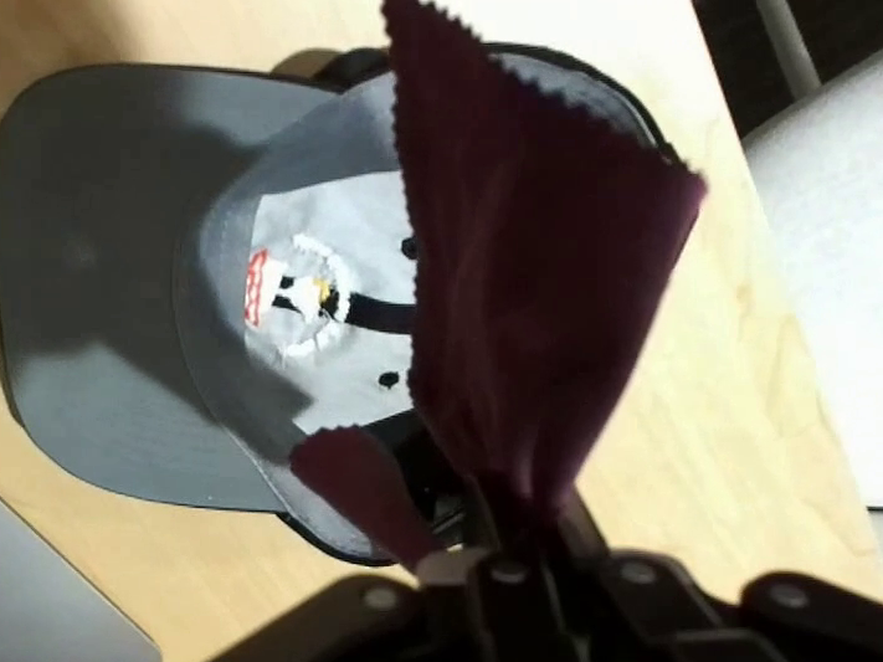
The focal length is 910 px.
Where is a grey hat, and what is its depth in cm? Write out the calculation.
Location: (201, 215)
Edges: (195, 505), (205, 70)
Apparent span = √((205 - 195)² + (505 - 70)²) = 435 px
Real span ≈ 16.4 cm
Distance = focal length · real span / apparent span = 910 · 16.4 / 435 = 34.3 cm
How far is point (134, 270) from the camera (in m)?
0.35
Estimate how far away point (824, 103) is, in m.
0.69
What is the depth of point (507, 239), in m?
0.14
